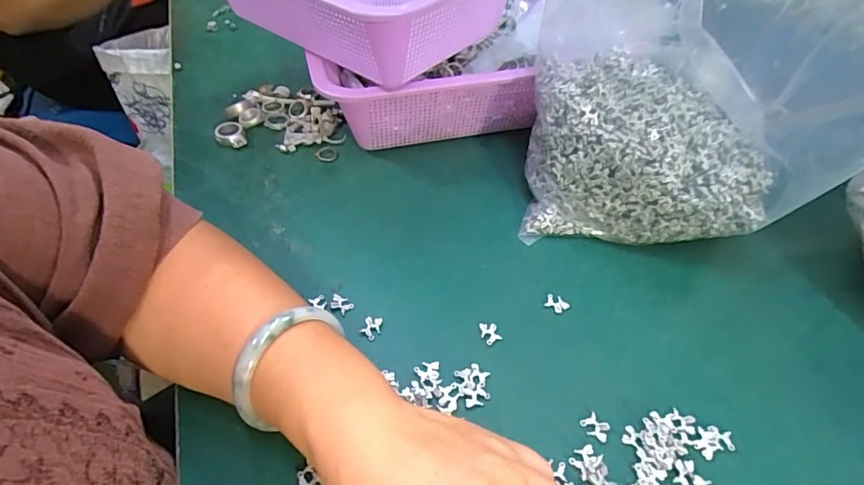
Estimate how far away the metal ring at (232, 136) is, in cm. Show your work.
Edge pixels: (213, 134), (245, 134)
Physical size ≈ 3.1 cm
Size in pixels = 245 - 213 = 32 px
Focal length ≈ 470 px
Depth = focal length · physical size / size in pixels = 470 · 3.1 / 32 = 45.5 cm
